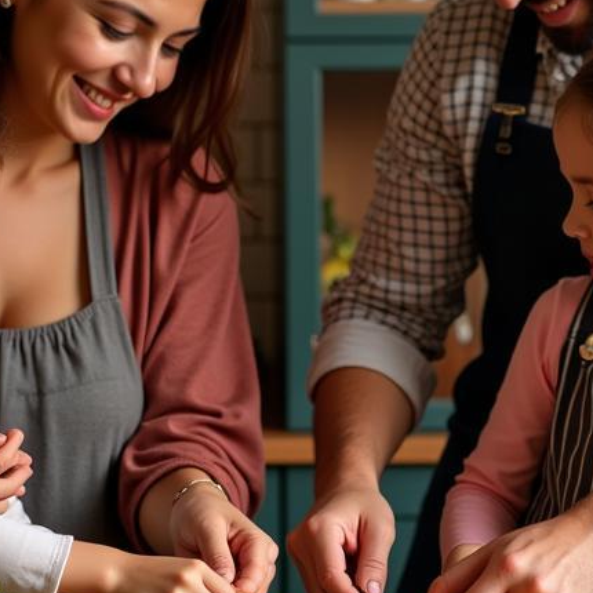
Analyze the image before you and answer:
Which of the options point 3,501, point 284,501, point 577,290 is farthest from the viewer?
point 284,501

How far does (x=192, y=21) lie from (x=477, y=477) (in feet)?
2.10

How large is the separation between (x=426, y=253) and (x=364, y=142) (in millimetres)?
1415

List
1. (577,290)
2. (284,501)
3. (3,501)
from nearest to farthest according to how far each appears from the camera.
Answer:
1. (3,501)
2. (577,290)
3. (284,501)

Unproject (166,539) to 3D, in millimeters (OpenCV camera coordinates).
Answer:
(-152, 284, 2198)

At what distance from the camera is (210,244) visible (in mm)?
2441

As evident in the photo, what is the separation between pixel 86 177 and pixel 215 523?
54 cm

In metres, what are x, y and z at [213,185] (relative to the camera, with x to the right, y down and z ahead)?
(-0.11, -0.14, 2.42)

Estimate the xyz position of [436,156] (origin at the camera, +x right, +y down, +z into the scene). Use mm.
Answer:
(181, -181, 2444)

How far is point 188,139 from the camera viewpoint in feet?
7.81

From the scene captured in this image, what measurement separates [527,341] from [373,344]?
0.95ft

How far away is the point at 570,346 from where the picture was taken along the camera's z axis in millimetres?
2176

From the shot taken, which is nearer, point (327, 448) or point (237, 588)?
point (237, 588)

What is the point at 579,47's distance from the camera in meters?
2.28

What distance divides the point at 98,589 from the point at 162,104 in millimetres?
834

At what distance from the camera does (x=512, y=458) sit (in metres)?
2.22

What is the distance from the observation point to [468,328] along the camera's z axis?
3.87m

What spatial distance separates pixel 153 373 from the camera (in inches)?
94.3

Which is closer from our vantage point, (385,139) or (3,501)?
(3,501)

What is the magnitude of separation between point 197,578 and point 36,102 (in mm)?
774

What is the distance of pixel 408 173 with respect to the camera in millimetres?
2467

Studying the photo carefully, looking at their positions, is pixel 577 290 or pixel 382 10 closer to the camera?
pixel 577 290

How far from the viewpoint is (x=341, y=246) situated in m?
3.89
